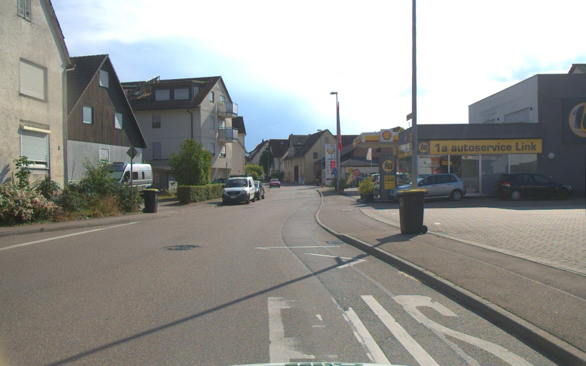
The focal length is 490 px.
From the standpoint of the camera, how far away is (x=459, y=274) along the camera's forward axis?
281 inches

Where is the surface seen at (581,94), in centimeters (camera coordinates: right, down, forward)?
(1678, -482, 2916)

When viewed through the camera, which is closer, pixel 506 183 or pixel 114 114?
pixel 506 183

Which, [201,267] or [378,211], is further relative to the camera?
[378,211]

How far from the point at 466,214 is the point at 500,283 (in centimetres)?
1099

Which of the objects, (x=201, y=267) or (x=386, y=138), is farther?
(x=386, y=138)

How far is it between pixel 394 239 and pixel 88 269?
639cm

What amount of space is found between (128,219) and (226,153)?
3947 centimetres

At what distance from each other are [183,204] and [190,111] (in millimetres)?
22775

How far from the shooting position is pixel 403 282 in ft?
23.7

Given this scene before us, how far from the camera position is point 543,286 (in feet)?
20.7

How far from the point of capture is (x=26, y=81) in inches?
786

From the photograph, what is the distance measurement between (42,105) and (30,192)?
6088mm

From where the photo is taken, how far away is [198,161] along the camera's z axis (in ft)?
118

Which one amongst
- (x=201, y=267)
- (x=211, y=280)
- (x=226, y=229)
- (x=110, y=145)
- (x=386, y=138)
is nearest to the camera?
(x=211, y=280)

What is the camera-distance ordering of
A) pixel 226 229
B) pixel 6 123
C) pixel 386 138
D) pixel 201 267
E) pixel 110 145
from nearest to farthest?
pixel 201 267 < pixel 226 229 < pixel 6 123 < pixel 110 145 < pixel 386 138

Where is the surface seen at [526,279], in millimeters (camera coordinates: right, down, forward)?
(3104, 1292, 6690)

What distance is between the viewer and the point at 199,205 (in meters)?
29.6

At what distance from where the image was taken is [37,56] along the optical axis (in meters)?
20.4

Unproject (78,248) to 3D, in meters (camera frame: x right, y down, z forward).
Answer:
(-4.90, 1.46, 11.02)

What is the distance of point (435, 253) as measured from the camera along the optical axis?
29.5ft

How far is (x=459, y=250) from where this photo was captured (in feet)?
30.5

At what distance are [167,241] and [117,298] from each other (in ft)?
19.6
